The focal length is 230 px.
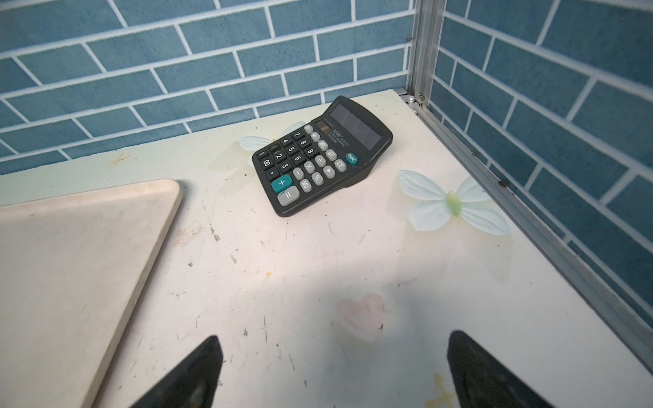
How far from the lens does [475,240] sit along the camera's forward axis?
0.203 meters

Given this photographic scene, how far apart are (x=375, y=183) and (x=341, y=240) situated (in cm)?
8.1

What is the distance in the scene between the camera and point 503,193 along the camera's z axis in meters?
0.271

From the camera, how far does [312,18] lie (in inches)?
13.51

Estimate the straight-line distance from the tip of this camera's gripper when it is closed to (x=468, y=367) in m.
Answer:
0.050

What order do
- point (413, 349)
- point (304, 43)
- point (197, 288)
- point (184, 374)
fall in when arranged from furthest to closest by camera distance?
point (304, 43), point (197, 288), point (413, 349), point (184, 374)

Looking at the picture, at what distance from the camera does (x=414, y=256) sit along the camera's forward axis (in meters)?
0.201

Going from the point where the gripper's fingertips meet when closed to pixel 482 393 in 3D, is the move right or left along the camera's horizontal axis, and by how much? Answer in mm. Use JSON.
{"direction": "right", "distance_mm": 48}

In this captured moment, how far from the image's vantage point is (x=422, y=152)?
0.937 ft

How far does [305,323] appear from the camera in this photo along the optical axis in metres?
0.174

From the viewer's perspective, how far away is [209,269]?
8.41 inches

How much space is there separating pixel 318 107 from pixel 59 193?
0.392 metres

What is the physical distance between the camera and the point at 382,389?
0.144m

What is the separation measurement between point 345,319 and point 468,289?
0.321 ft

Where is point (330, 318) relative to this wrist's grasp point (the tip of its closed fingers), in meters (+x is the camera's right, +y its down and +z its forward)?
(-0.001, 0.024, 0.080)

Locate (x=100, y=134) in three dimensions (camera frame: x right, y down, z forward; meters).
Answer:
(-0.401, -0.128, 0.397)

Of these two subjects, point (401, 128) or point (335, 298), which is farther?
point (401, 128)

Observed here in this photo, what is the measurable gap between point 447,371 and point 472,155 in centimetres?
29.8

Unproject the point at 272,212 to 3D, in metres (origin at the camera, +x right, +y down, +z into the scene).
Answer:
(-0.065, -0.001, 0.251)

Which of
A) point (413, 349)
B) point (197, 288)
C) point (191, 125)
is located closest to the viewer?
point (413, 349)

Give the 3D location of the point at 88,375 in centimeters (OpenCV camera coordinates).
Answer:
(-17.8, 11.0, 16.6)

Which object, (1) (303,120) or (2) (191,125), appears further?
(2) (191,125)

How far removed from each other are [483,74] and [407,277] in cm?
27.8

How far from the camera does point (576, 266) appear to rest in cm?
22.7

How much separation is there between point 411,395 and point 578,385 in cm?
9.9

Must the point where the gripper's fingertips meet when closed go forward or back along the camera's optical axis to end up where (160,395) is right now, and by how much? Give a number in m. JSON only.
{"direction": "back", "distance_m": 0.030}

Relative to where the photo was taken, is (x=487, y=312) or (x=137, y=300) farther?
(x=137, y=300)
